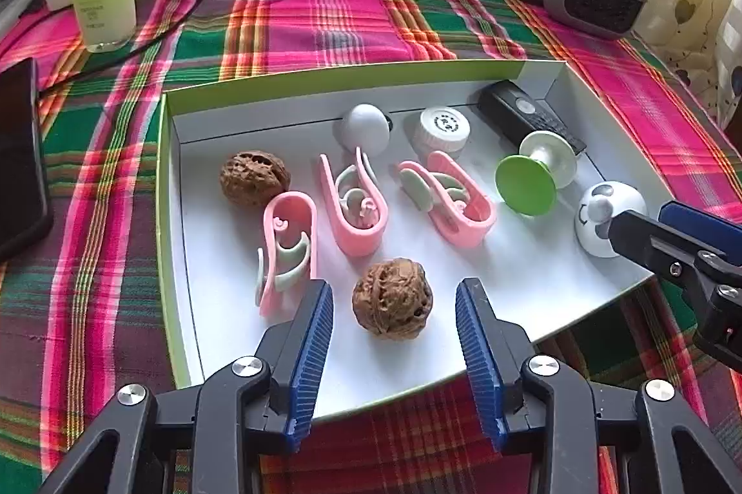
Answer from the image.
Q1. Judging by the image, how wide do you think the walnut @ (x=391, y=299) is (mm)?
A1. 28

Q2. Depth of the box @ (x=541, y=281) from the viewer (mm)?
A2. 174

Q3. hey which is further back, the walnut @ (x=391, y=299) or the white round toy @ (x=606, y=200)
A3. white round toy

